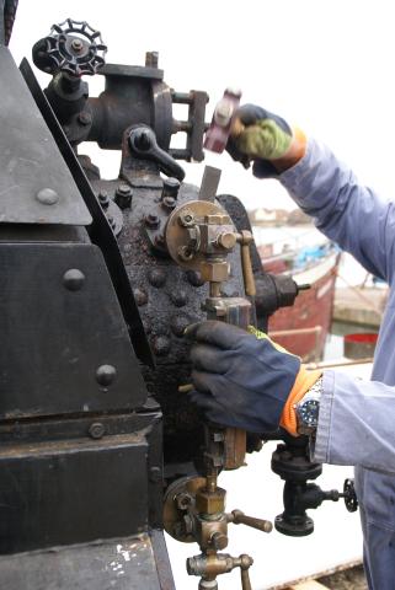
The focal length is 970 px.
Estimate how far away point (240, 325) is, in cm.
124.3
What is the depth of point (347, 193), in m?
1.745
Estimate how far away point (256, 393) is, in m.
1.238
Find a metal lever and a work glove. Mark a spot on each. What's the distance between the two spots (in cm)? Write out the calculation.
Metal lever: pixel (246, 262), depth ~ 129.6 cm
Work glove: pixel (245, 377), depth ~ 123.2 cm
Gap in the image plane ~ 14.9 cm
Depth gap = 129.6 - 123.2 = 6.4 cm
Total distance = sqrt(gap in the image plane**2 + depth gap**2) = sqrt(14.9**2 + 6.4**2) = 16.2 cm
